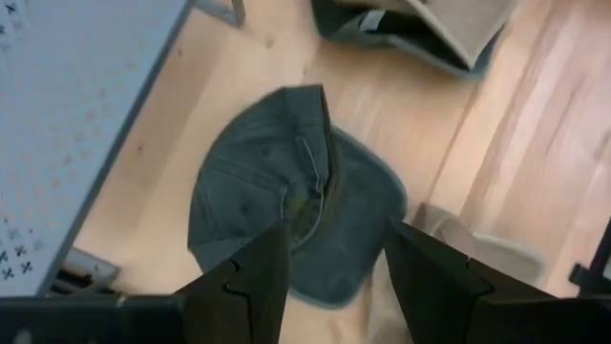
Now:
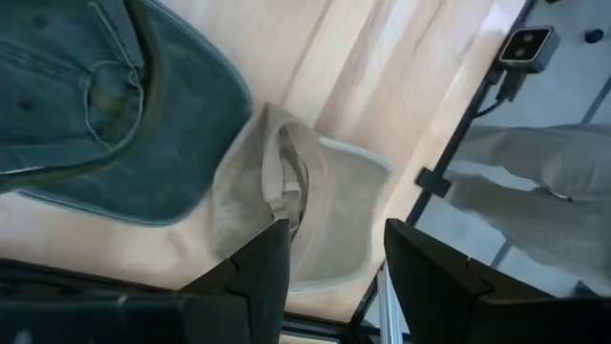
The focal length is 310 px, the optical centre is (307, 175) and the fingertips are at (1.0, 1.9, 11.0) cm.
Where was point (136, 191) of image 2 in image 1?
[315, 278]
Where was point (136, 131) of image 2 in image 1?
[317, 227]
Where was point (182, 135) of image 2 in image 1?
[349, 231]
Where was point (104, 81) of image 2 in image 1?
[299, 190]
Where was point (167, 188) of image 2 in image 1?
[336, 277]
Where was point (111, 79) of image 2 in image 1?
[303, 188]
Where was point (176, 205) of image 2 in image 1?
[343, 292]
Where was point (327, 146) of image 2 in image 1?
[479, 240]
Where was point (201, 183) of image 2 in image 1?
[360, 273]
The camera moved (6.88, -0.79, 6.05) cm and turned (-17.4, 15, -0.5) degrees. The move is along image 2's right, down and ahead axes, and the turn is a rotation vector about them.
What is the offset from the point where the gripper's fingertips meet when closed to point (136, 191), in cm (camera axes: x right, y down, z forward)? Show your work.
In image 1: (315, 278)
Lens distortion: small
Without the rotation = (315, 278) rotated by (17.4, -15, 0.5) degrees = (233, 181)
Shift in x = 233 - 136 = 97 px
Pixels from centre = 233 - 307 = -74 px
Depth = (focal length * move right - pixels from centre * move ahead) / shift = (310 * 6.88 - (-74) * 6.05) / 97 = (2132.8 - (-447.7)) / 97 = 2580.5 / 97 = 26.6 cm
Right of the camera ≈ -14.9 cm
Down from the camera ≈ 1.4 cm
From the fingertips = (right, down, depth) - fingertips = (-14.9, 1.4, 26.6) - (1.0, 1.9, 11.0) = (-15.9, -0.5, 15.6) cm
Would closing now pinch that exact spot? no
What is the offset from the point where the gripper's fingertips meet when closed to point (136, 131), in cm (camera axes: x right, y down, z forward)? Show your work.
In image 1: (317, 227)
Lens distortion: small
Without the rotation = (317, 227) rotated by (17.4, -15, 0.5) degrees = (234, 131)
Shift in x = 234 - 136 = 98 px
Pixels from centre = 234 - 307 = -73 px
Depth = (focal length * move right - pixels from centre * move ahead) / shift = (310 * 6.88 - (-73) * 6.05) / 98 = (2132.8 - (-441.65)) / 98 = 2574.45 / 98 = 26.3 cm
Right of the camera = (x - centre x) * depth / focal length = (136 - 307) * 26.3 / 310 = -14.5 cm
Down from the camera = (y - centre y) * depth / focal length = (131 - 175) * 26.3 / 310 = -3.7 cm
From the fingertips = (right, down, depth) - fingertips = (-14.5, -3.7, 26.3) - (1.0, 1.9, 11.0) = (-15.5, -5.6, 15.3) cm
Would closing now pinch that exact spot? no
